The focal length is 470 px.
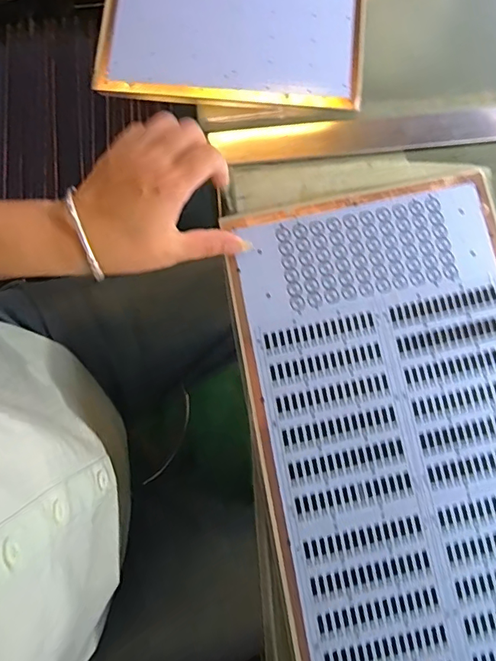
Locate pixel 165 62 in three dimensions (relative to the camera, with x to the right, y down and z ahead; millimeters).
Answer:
(-69, -226, 368)

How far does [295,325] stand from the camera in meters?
0.368

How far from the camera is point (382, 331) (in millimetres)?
360

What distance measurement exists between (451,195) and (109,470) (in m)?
0.344

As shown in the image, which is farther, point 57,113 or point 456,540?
point 57,113

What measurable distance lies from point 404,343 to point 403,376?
0.025 m

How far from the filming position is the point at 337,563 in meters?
0.368

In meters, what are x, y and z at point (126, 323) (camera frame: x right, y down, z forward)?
(-0.123, -0.014, 0.512)

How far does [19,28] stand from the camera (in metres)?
0.757

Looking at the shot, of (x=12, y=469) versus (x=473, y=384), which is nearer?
(x=12, y=469)

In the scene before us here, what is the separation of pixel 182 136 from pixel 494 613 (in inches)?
16.10

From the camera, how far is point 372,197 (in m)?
0.359

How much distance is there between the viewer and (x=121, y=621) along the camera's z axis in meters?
0.544

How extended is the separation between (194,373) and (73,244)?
278 millimetres

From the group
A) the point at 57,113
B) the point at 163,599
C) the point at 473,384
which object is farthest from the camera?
the point at 57,113

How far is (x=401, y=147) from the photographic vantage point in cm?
35.7

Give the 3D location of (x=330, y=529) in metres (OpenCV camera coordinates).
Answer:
(0.063, 0.138, 0.368)

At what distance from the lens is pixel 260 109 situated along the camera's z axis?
1.212 ft

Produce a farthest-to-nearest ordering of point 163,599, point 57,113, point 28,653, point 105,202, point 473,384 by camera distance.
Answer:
point 57,113 > point 163,599 > point 473,384 > point 105,202 > point 28,653

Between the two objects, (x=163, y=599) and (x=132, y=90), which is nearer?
(x=132, y=90)

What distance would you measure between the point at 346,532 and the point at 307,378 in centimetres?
11.1

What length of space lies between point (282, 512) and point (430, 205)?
261 mm

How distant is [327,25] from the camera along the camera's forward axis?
354 millimetres
